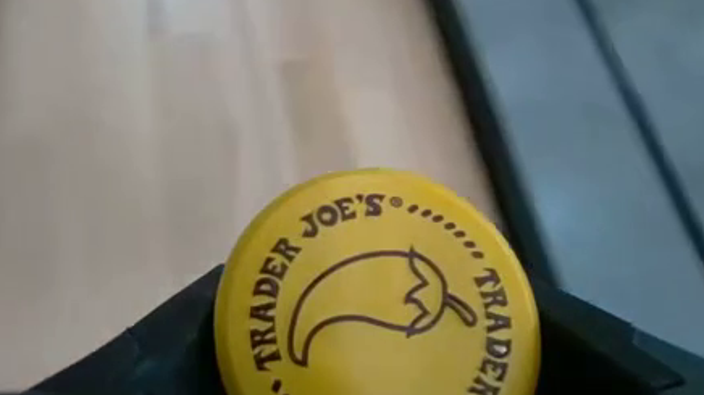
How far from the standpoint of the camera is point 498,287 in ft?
0.259

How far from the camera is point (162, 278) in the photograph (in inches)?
12.28

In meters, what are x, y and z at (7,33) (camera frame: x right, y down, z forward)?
(-0.240, -0.115, 0.342)

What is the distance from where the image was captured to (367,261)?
0.252ft

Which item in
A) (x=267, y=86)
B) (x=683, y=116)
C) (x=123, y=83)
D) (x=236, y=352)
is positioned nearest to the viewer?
(x=236, y=352)

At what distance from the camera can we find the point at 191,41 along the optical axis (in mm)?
385

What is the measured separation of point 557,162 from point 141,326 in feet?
5.400

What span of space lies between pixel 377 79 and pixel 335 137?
68 millimetres

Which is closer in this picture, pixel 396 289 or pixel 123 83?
pixel 396 289

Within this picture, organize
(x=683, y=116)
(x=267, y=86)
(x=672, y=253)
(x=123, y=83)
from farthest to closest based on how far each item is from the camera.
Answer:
(x=683, y=116), (x=672, y=253), (x=267, y=86), (x=123, y=83)

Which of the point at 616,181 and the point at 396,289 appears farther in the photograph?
the point at 616,181

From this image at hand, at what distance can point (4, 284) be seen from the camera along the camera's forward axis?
28.2 centimetres

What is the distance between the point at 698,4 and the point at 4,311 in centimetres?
249.1

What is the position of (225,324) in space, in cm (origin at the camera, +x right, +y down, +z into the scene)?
(-1.8, 1.8, 7.2)

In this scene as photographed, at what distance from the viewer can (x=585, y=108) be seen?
67.33 inches

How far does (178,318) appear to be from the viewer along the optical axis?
0.077 metres

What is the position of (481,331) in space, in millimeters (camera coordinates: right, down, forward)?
(18, 19, 76)

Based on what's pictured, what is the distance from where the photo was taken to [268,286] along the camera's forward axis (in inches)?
2.91

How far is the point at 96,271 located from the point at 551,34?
1796mm

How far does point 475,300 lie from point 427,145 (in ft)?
1.118

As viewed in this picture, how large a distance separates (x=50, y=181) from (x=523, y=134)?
1464mm

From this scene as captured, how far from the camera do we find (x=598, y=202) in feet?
5.176

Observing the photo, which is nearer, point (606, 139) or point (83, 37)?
point (83, 37)
